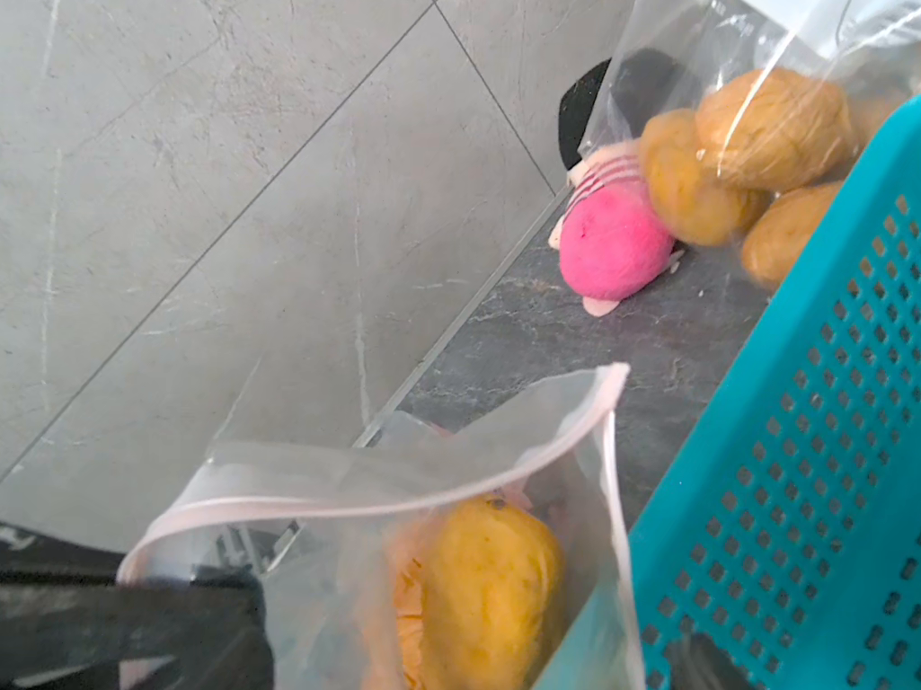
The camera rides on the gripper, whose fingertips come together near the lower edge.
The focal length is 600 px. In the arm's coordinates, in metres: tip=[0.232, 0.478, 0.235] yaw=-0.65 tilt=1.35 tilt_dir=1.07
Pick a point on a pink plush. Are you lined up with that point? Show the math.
Pink plush: at (615, 243)
Going straight down, the gripper lands: below the picture
Offset right in the picture: about 0.003 m
Offset up in the picture: about 0.279 m
Picture right, in the arm's axes = (cos(yaw), sin(yaw)) = (cos(-0.65), sin(-0.65)) = (0.796, -0.605)
Picture up, in the arm's axes = (-sin(yaw), cos(yaw)) = (0.605, 0.796)
Move = offset right * picture right + offset up * picture up = 0.003 * (0.796, -0.605) + 0.279 * (0.605, 0.796) = (0.171, 0.220) m
New position = tip + move = (0.232, 0.478) + (0.171, 0.220) = (0.403, 0.698) m
Length of the move = sqrt(0.171^2 + 0.220^2) = 0.279 m
Lined up (within 0.02 m)? 0.279 >= 0.02, so no
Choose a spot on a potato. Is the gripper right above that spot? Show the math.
Potato: at (705, 209)
Going straight down, the gripper lands: below the picture
Offset right in the picture: about 0.059 m
Offset up in the picture: about 0.247 m
Picture right, in the arm's axes = (cos(yaw), sin(yaw)) = (cos(-0.65), sin(-0.65)) = (0.796, -0.605)
Picture up, in the arm's axes = (-sin(yaw), cos(yaw)) = (0.605, 0.796)
Move = offset right * picture right + offset up * picture up = 0.059 * (0.796, -0.605) + 0.247 * (0.605, 0.796) = (0.196, 0.161) m
New position = tip + move = (0.232, 0.478) + (0.196, 0.161) = (0.428, 0.639) m
Length of the move = sqrt(0.196^2 + 0.161^2) = 0.254 m
Lined up (within 0.02 m)? 0.254 >= 0.02, so no
